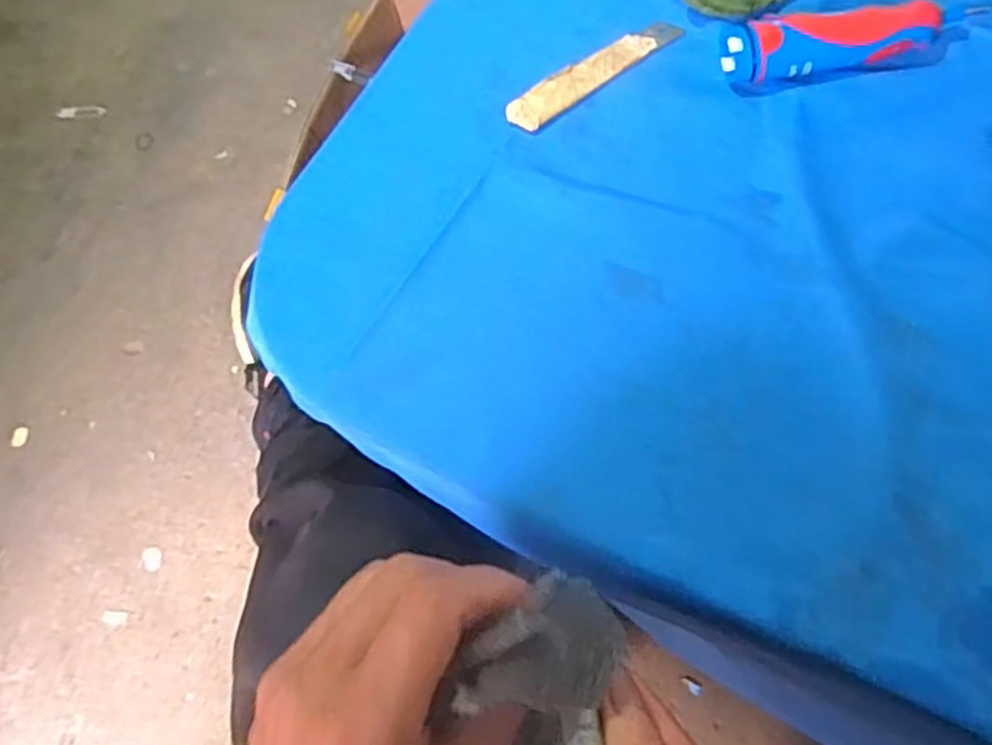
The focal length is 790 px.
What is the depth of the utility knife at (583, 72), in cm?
46.8
